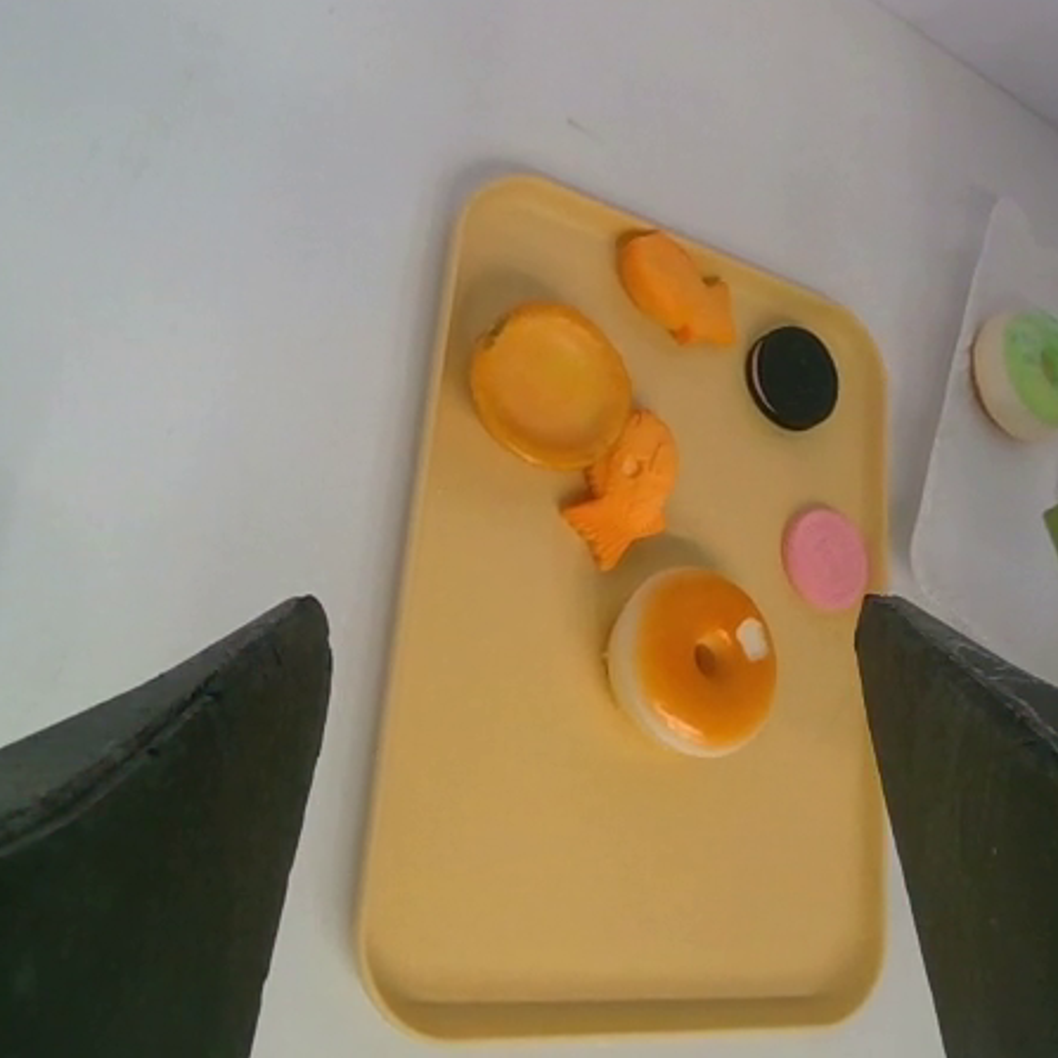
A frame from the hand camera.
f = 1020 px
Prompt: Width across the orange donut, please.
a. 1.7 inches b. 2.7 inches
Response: b. 2.7 inches

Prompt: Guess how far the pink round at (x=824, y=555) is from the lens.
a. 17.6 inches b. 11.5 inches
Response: a. 17.6 inches

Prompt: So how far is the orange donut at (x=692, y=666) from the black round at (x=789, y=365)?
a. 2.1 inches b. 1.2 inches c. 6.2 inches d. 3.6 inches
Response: c. 6.2 inches

